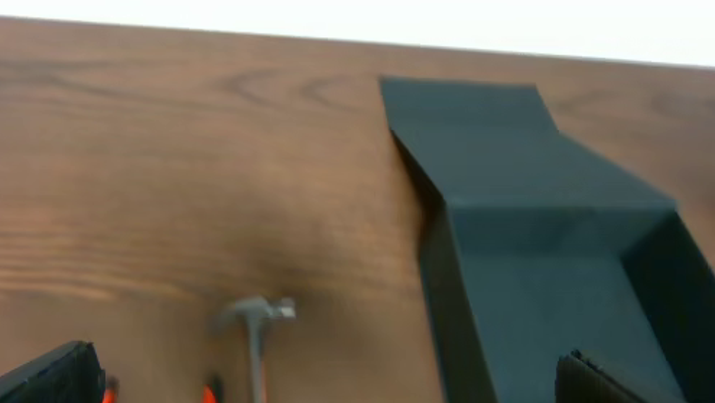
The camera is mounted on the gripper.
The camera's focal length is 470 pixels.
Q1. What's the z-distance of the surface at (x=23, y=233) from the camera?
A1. 36.1 cm

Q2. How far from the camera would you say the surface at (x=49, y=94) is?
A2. 45.3 cm

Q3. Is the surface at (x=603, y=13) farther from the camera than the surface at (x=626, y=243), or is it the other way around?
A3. The surface at (x=603, y=13)

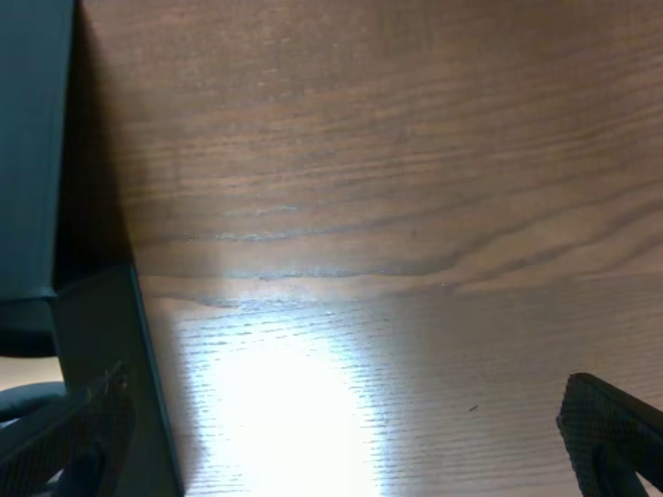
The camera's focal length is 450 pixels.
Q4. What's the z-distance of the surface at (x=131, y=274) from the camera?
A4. 29.6 cm

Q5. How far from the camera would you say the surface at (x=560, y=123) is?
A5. 26.8 cm

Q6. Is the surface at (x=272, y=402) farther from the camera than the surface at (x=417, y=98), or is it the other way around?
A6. The surface at (x=272, y=402)

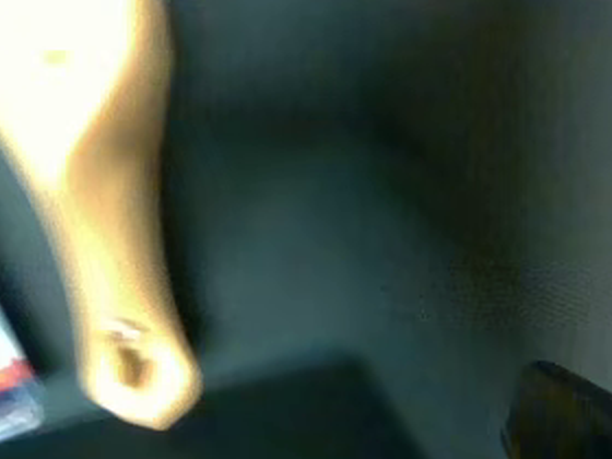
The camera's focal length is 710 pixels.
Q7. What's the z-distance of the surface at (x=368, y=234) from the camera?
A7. 20.9 cm

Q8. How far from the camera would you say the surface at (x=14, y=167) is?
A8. 15.9 cm

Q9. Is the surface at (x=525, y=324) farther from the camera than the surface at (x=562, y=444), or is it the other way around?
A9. The surface at (x=525, y=324)

